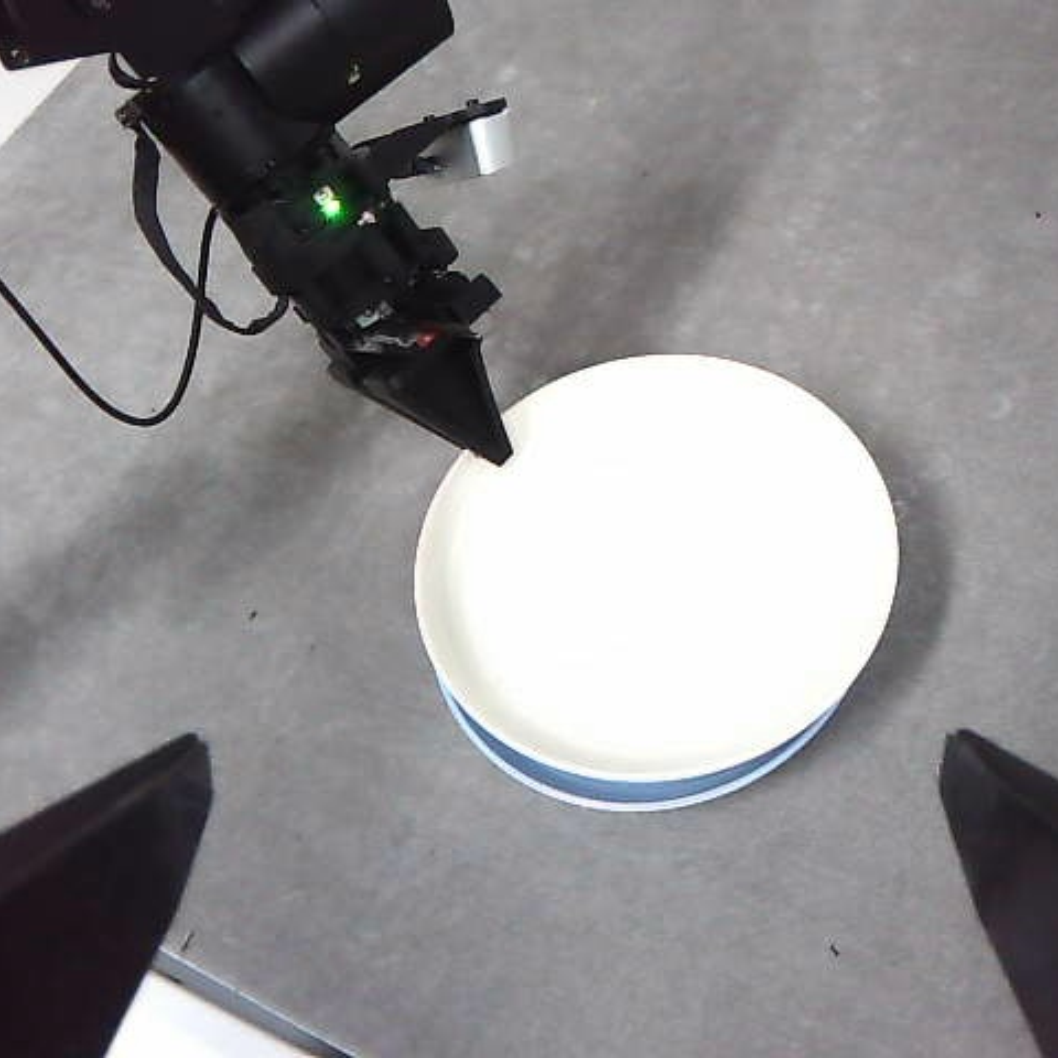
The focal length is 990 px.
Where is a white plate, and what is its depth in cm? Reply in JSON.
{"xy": [653, 594], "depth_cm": 42.9}
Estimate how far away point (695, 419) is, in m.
0.448
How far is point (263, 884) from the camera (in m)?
0.442
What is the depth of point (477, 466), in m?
0.454
